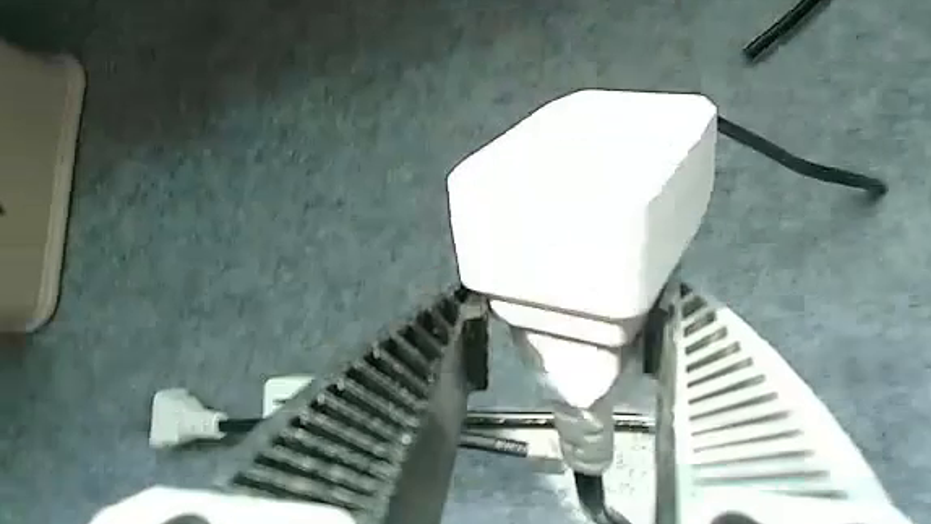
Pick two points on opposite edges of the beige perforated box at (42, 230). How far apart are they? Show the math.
Actual size ≈ 12.6 cm
Edge pixels: (42, 59), (42, 323)
Size in the image = 323 - 59 = 264 px
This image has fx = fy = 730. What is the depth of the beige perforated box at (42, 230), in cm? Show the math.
Distance = focal length * actual size / size in the image = 730 * 12.6 / 264 = 34.8 cm
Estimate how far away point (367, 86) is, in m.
0.309
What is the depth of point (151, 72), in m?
0.349
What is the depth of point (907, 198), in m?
0.236
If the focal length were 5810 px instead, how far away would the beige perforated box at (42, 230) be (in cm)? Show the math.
Distance = focal length * actual size / size in the image = 5810 * 12.6 / 264 = 277.3 cm
